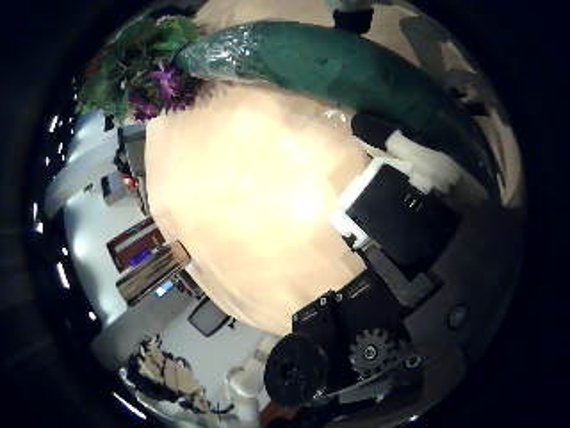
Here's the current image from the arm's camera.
How much distance separates the camera from point <164, 170>? A rough figure will do. 9 inches
For this image, determine the depth of point <326, 161>. A rough figure will do. 4 inches
Camera-wise, point <330, 279> or point <171, 302>, which is closer? point <330, 279>
For this image, is point <193, 115> less than 10 inches away from the camera? Reply YES or NO. YES
Quick one: depth of point <170, 173>? A rough figure will do. 9 inches
Give me the range from the camera to point <214, 296>. A rough figure will do. 21 inches
Using depth, how far is point <214, 296> from point <164, 170>? A rough figure will do. 22 inches
